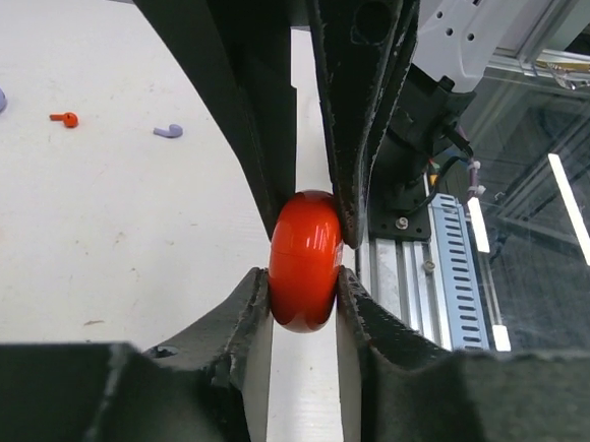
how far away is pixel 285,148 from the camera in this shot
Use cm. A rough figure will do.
13
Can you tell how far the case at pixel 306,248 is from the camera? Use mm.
118
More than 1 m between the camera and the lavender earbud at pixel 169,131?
Nope
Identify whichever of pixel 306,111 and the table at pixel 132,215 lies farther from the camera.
pixel 306,111
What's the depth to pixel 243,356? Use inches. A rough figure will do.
3
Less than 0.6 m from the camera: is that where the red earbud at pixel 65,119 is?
Yep
